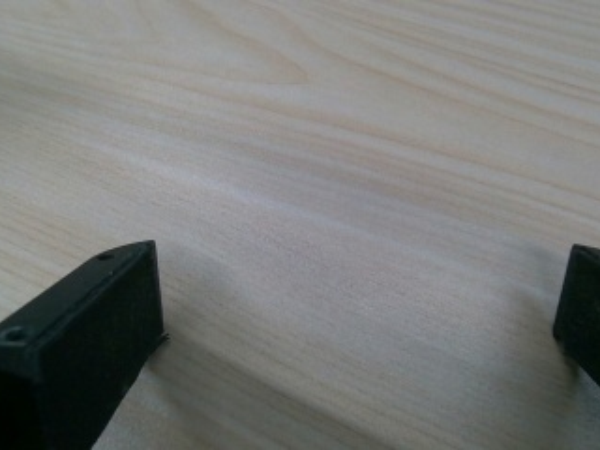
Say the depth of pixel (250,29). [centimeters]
14.5 cm.

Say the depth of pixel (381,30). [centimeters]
14.2 cm.

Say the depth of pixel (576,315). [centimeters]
7.5 cm.

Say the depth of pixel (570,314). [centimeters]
7.7 cm.

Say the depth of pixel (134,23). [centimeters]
14.8 cm.

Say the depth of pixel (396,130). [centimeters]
12.1 cm.

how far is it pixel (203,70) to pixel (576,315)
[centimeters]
12.5 cm

